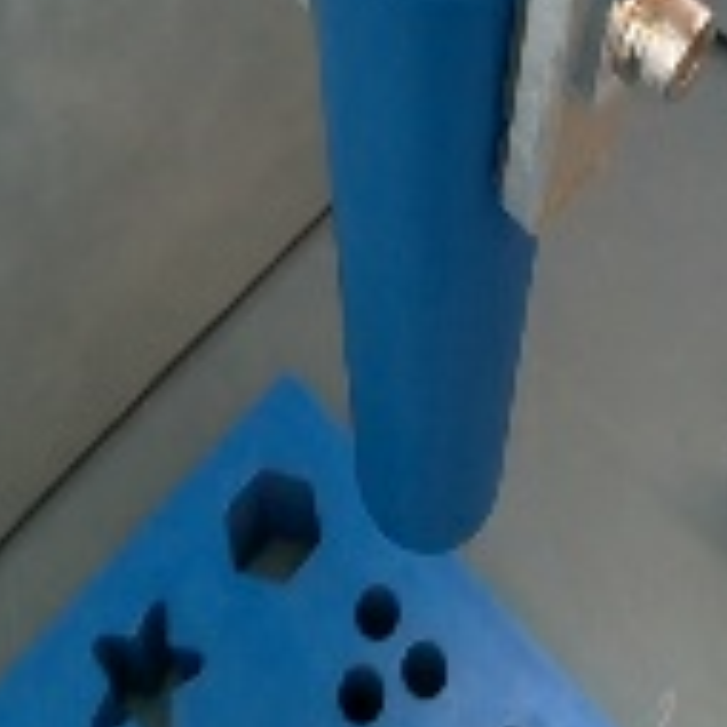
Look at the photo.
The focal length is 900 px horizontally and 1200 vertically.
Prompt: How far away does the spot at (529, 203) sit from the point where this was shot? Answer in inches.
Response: 5.2 inches

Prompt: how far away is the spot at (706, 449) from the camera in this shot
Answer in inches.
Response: 18.4 inches

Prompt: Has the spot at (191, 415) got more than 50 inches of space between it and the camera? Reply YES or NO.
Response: NO

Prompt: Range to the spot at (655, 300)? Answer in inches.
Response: 20.2 inches

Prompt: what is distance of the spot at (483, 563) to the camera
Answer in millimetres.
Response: 443 millimetres

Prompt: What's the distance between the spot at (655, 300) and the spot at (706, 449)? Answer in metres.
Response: 0.076 metres

